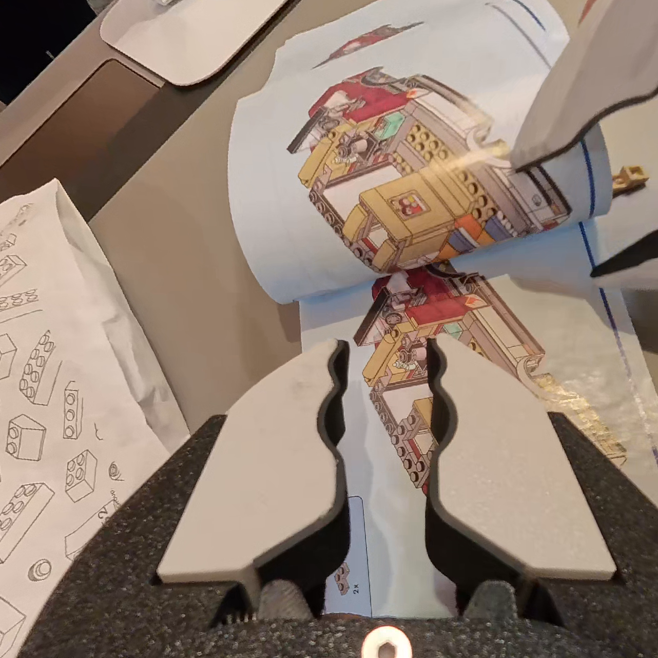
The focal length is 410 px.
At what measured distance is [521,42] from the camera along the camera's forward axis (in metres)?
0.14

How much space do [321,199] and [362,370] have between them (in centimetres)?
6.6

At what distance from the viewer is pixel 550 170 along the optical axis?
0.425 feet

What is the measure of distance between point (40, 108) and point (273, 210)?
1.062 feet

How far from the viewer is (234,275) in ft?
0.74

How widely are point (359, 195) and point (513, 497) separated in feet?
0.38

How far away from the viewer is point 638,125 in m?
0.16

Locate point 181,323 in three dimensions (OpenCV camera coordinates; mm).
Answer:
(-72, -1, 227)

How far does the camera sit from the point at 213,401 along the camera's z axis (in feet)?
0.65

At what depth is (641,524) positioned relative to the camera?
0.06 m

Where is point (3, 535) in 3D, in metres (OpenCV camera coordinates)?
(-0.119, 0.079, 0.167)

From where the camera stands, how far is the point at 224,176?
26.0 cm

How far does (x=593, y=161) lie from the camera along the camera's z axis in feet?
0.42

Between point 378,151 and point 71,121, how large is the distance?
30.1cm

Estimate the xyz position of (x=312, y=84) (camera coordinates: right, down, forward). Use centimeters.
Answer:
(-0.4, -9.7, 18.2)

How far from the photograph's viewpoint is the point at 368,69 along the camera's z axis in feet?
0.56
